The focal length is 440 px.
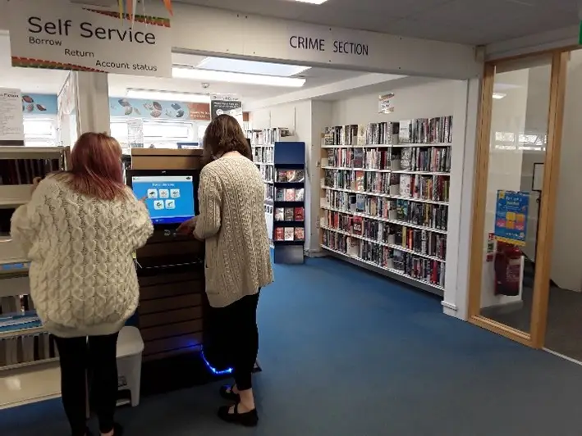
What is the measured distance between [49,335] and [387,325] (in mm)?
2711

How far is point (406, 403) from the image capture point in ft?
9.03

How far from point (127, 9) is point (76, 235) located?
1.43 meters

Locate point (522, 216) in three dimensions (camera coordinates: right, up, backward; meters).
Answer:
(1.99, 0.01, -3.80)

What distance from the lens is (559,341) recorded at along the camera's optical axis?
3.77m

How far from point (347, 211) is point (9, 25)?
4.58 meters

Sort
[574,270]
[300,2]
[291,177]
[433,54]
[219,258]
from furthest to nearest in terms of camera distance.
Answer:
[291,177]
[574,270]
[433,54]
[300,2]
[219,258]

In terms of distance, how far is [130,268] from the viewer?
2.04 metres

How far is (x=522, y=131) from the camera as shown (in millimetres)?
4051

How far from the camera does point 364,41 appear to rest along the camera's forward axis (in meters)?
3.41

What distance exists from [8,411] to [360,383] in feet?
7.19

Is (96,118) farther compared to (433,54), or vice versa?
(433,54)

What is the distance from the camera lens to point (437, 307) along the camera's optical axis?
452 cm

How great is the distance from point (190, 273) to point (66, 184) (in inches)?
49.8

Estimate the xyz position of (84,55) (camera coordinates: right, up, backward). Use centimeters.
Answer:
(-115, 91, -247)

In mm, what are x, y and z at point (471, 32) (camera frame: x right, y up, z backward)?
(1411, 1453, -3461)

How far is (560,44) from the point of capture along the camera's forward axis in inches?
131

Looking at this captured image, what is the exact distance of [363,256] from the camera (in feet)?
19.4

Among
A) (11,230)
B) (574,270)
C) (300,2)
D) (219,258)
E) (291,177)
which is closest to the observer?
(11,230)

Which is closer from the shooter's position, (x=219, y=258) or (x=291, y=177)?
(x=219, y=258)

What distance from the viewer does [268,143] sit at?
25.3ft

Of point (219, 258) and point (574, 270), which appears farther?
point (574, 270)

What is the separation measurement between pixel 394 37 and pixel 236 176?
2.03 meters
